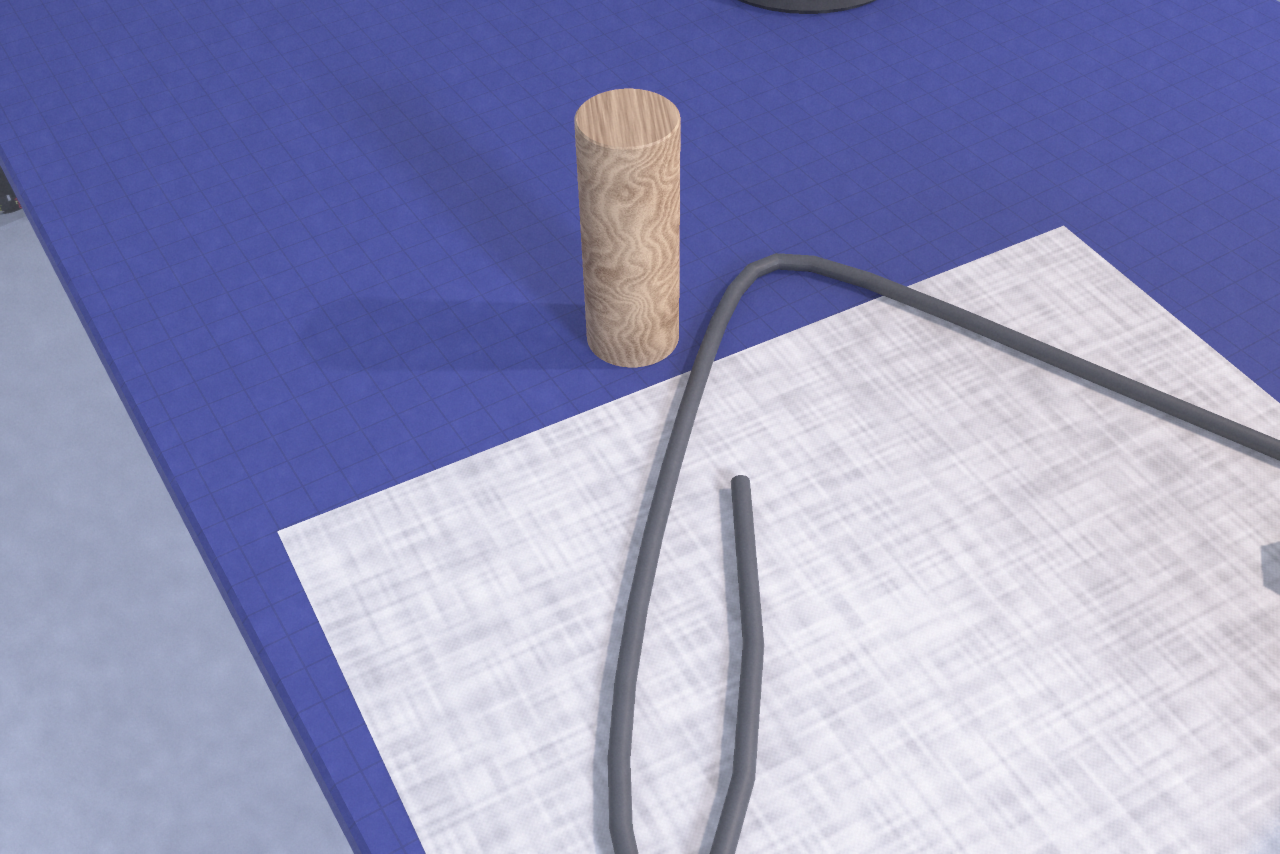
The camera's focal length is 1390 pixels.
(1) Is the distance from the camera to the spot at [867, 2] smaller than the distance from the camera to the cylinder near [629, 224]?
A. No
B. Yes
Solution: A. No
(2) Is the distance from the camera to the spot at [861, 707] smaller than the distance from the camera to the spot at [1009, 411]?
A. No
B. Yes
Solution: B. Yes
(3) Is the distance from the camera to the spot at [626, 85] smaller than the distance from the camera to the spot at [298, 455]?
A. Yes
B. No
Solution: B. No
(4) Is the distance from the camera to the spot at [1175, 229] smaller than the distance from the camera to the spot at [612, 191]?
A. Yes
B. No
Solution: B. No
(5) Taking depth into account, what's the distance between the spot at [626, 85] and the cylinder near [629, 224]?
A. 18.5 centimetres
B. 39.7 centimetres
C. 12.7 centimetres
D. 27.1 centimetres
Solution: A. 18.5 centimetres
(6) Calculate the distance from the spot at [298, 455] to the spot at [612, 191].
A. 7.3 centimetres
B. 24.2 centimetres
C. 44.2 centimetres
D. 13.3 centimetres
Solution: D. 13.3 centimetres
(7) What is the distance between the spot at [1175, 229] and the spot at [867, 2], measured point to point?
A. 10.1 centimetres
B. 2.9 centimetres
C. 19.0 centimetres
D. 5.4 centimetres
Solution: C. 19.0 centimetres
